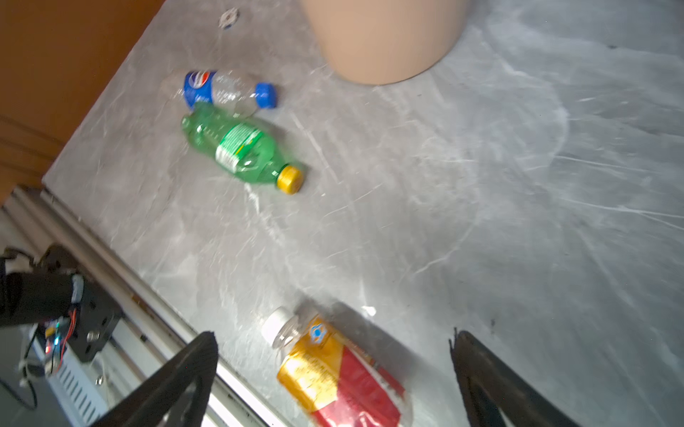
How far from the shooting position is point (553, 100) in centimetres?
24.3

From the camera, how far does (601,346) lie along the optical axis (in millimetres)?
184

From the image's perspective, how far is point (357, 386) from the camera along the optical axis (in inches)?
6.78

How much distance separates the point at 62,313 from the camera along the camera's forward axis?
0.31 metres

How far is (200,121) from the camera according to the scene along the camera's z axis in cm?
28.0

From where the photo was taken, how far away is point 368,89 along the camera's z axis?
0.31 metres

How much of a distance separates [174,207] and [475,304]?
0.39 m

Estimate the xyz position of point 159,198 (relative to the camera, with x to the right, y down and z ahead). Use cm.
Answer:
(-25.8, -1.1, 35.6)

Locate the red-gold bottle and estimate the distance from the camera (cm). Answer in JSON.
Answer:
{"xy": [333, 373], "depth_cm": 17.8}

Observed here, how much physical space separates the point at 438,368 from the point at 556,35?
1.131 ft

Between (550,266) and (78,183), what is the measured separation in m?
0.68

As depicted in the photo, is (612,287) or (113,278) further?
(113,278)

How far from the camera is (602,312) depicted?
18.9cm

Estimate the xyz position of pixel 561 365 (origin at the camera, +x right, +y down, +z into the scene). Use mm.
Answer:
(178, 116, 187)

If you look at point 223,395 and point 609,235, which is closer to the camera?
point 609,235

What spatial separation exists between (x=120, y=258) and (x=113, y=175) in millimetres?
144

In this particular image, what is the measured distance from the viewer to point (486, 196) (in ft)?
0.77

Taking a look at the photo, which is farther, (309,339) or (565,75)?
(565,75)
